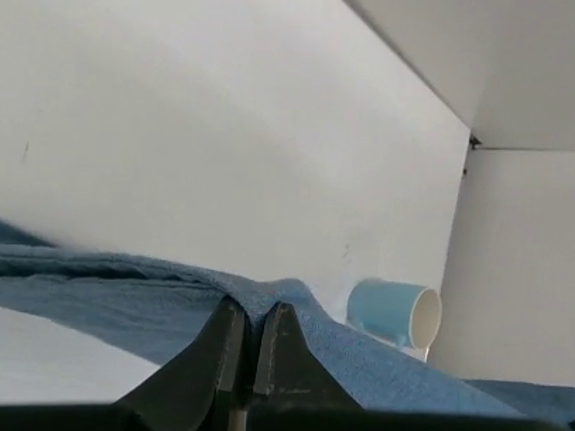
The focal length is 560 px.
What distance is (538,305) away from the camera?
915 mm

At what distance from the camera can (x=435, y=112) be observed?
89.7 cm

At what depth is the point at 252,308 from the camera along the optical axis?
0.433 feet

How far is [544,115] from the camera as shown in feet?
2.853

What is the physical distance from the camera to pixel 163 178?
1.666 ft

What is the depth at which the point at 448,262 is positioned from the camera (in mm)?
1032

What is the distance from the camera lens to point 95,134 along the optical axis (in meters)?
0.457

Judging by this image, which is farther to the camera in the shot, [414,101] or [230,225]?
[414,101]

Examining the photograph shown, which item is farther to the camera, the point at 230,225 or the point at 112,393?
the point at 230,225

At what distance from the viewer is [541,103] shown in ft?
2.747

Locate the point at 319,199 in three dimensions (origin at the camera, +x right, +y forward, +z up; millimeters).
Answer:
(40, 688, 18)

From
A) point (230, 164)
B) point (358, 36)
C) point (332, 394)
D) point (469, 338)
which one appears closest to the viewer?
point (332, 394)

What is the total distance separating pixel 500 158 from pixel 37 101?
0.849 meters

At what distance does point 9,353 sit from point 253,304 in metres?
0.356

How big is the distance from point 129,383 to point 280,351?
43.7 centimetres

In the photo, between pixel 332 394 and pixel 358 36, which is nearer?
pixel 332 394

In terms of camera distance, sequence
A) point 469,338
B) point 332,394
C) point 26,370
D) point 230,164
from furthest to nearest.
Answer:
point 469,338, point 230,164, point 26,370, point 332,394

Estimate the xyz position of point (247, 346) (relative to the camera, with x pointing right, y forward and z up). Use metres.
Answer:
(-0.009, 0.122, -0.029)

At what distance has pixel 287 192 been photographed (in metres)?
0.641

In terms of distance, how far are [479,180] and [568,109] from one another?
0.797 ft

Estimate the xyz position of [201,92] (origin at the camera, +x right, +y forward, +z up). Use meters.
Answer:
(-0.083, 0.537, 0.117)

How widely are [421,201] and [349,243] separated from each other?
0.656 ft

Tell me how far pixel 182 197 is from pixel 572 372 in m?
0.689
